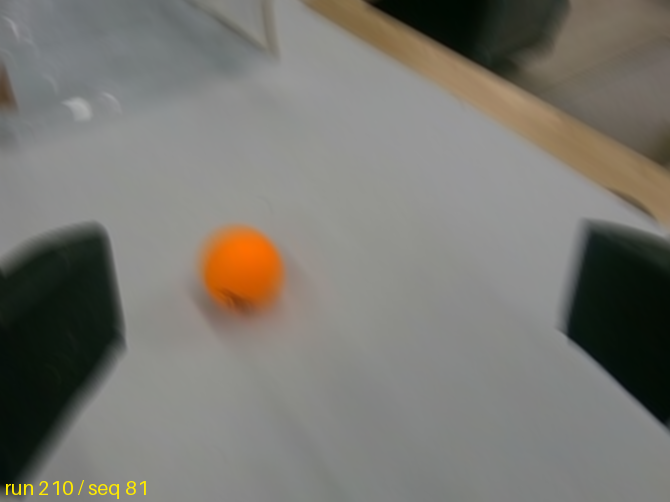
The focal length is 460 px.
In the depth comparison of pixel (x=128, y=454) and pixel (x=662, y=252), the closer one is pixel (x=662, y=252).
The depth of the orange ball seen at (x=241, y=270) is 210 millimetres.
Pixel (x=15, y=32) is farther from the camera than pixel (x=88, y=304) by 322 millimetres.
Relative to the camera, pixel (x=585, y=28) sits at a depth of 2215 millimetres.
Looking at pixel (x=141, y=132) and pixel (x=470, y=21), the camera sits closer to pixel (x=141, y=132).
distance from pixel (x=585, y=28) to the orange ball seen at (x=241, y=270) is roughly 2583 millimetres
